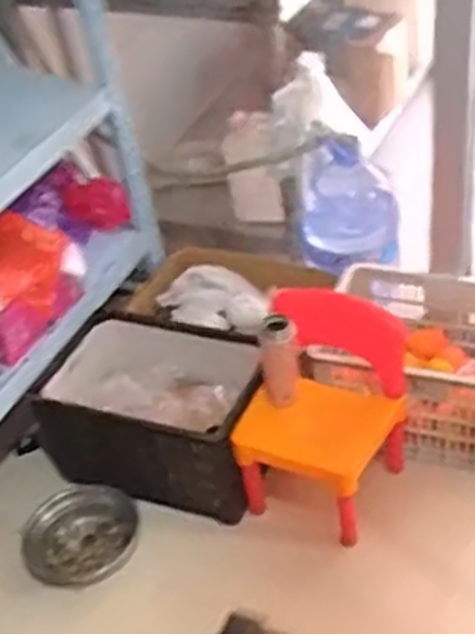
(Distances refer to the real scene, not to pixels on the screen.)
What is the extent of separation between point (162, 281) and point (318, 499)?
62.6 centimetres

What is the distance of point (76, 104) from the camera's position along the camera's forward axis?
1778mm

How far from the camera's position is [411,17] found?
255.1 cm

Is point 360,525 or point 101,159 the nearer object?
point 360,525

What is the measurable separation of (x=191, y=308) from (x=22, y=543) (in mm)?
647

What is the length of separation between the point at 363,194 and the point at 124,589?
99.6cm

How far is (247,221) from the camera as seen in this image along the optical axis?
2.17 metres

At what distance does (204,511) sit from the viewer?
1.77m

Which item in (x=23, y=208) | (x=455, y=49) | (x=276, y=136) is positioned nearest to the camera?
(x=455, y=49)

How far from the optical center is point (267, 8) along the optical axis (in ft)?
5.70

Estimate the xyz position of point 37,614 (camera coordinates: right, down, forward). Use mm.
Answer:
(-370, 550, 1628)

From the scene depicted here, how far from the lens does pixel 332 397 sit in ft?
5.42

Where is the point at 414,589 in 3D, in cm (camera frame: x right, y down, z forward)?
(32.9, 50.5, 158.8)

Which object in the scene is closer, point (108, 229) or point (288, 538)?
point (288, 538)

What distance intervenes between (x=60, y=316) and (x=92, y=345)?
9.2cm

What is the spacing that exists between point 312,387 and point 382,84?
121.6 centimetres

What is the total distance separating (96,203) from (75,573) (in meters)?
0.75

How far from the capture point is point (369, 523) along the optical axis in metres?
1.73

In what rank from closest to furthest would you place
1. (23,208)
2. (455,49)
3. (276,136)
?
(455,49) → (23,208) → (276,136)

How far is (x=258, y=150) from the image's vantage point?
2090 millimetres

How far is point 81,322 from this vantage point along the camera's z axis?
6.229 feet

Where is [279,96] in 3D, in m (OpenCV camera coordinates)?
(0.094, -0.473, 1.989)

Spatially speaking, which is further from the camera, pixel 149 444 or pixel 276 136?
pixel 276 136
